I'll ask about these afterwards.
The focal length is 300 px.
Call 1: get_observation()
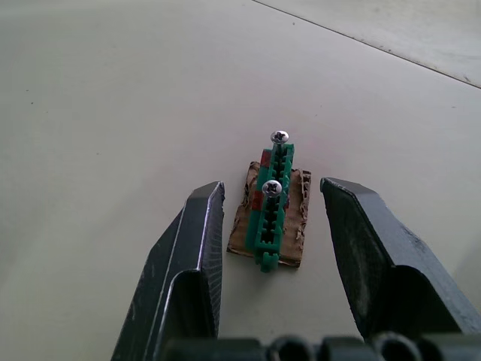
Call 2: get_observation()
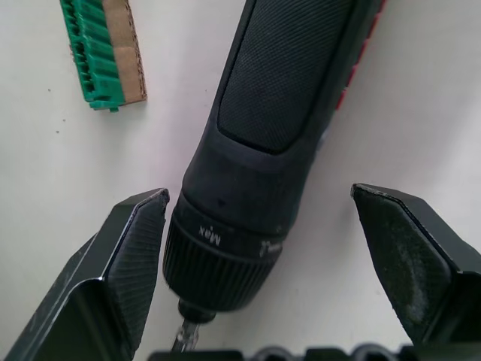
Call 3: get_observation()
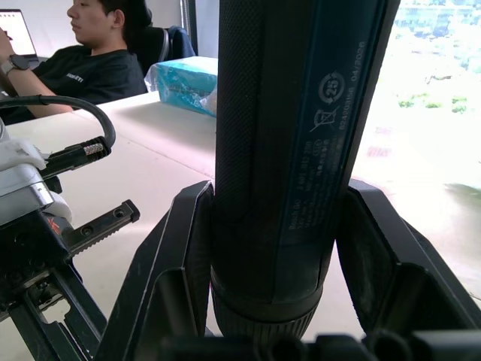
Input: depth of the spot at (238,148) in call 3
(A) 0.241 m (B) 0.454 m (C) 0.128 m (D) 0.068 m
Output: D
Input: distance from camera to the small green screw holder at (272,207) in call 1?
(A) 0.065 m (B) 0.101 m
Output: B
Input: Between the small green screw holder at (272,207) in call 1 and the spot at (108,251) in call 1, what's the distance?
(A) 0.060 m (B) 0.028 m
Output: A
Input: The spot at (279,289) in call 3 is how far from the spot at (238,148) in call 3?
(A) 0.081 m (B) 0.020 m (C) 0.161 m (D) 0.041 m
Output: D
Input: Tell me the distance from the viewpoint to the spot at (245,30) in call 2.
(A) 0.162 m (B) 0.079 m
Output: B
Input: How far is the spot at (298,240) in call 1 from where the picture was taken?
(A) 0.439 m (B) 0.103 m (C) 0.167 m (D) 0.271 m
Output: B
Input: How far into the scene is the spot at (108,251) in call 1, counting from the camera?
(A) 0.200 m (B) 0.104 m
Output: B
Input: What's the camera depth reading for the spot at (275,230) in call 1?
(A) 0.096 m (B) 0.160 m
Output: A
